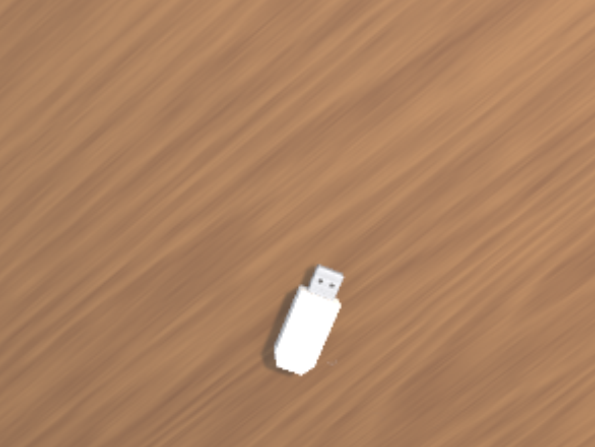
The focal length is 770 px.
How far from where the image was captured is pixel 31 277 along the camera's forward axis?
0.332 m

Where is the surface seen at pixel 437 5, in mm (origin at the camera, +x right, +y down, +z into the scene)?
(57, -88, 316)

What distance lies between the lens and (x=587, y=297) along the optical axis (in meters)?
0.345

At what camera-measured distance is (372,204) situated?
1.089ft

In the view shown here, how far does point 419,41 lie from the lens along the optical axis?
0.318 meters

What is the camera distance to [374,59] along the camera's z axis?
319mm

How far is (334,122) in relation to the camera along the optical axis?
1.063 feet

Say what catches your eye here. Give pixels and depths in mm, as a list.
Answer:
- USB stick (309,322): 332 mm

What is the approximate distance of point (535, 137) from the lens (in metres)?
0.329

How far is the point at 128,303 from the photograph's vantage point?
0.337 meters
